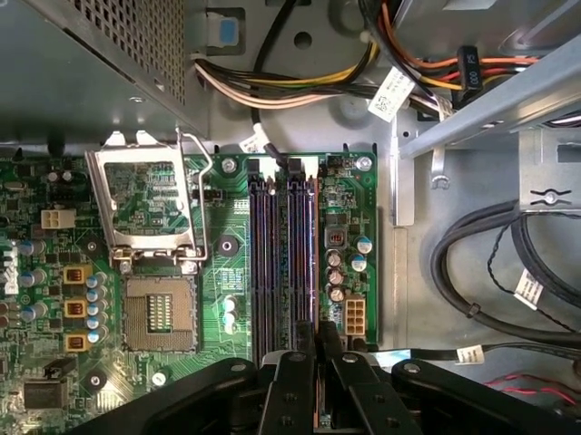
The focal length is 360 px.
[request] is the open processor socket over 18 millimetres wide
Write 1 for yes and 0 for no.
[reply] 1
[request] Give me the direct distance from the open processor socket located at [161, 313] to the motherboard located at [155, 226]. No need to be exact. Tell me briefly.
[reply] Around 48 millimetres, point to point.
